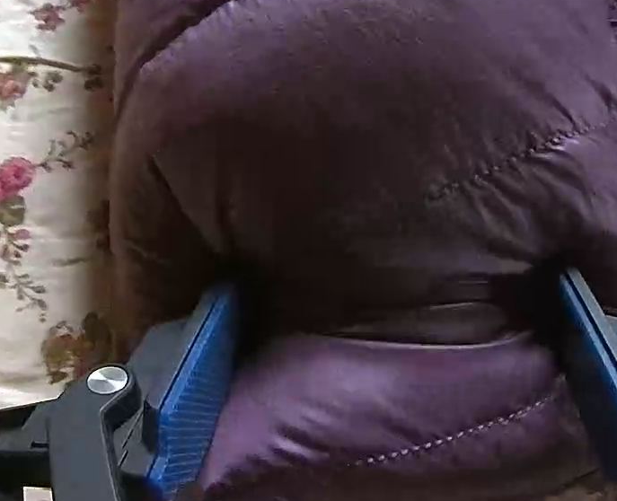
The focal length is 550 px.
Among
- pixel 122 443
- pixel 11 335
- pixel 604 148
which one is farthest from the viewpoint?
pixel 11 335

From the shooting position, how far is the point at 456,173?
9.3 cm

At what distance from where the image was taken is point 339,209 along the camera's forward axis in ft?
0.312

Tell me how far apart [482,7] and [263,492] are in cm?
9.4

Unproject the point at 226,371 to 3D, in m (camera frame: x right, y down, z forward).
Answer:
(-0.016, 0.023, 0.103)

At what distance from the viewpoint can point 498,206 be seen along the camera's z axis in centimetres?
9.5

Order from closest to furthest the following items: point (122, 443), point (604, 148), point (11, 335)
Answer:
1. point (122, 443)
2. point (604, 148)
3. point (11, 335)

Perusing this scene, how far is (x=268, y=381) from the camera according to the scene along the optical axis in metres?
0.100

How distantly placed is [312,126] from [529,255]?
1.83 inches

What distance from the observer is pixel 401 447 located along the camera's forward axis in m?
0.092

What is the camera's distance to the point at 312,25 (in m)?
0.089

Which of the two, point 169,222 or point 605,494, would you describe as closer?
point 169,222

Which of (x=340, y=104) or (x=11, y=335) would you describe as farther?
(x=11, y=335)

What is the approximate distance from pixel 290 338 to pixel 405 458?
0.031 meters

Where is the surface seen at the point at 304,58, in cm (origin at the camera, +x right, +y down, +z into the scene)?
(-0.1, -3.2, 8.9)

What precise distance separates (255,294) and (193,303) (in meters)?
0.014

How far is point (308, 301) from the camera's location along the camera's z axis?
0.344ft

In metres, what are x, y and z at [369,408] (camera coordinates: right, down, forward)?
(0.010, 0.027, 0.093)

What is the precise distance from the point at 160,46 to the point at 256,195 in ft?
0.120

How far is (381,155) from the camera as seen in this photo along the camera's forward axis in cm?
9.3

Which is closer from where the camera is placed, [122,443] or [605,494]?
[122,443]

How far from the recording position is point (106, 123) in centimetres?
18.6

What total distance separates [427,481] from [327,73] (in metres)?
0.075
